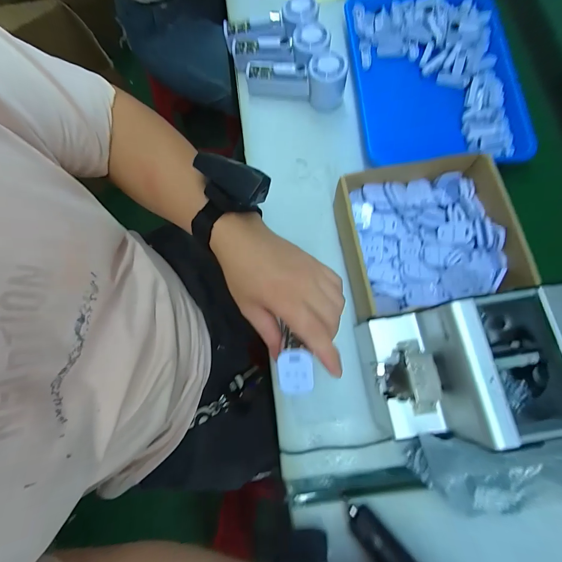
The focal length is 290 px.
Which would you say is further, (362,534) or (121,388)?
(362,534)

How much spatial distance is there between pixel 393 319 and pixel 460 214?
192mm

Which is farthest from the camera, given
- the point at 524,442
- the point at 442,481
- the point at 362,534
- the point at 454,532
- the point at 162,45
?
the point at 162,45

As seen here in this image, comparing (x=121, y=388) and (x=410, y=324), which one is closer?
(x=121, y=388)

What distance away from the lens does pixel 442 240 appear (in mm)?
392

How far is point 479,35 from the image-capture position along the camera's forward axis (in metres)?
0.48

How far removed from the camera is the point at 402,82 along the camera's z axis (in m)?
0.49

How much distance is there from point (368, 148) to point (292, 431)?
1.556ft

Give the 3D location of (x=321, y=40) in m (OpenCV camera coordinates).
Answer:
(0.060, -0.357, 0.434)

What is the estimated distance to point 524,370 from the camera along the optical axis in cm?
29.8

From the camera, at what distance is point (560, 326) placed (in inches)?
10.20

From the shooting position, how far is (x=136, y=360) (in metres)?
0.29

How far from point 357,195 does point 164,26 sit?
72.9 centimetres

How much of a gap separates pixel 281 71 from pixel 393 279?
0.36 meters

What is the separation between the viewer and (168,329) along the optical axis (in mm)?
329

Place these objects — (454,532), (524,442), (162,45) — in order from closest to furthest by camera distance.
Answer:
(524,442) < (454,532) < (162,45)

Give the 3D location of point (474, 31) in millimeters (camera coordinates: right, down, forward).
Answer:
(323, -416, 487)

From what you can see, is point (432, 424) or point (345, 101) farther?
point (345, 101)

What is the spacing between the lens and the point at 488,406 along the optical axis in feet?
0.80

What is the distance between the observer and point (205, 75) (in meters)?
0.77

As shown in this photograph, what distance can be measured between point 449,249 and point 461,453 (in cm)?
24.0

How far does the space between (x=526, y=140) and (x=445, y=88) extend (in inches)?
5.95

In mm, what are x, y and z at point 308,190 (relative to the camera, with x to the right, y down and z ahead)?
(41, -134, 434)
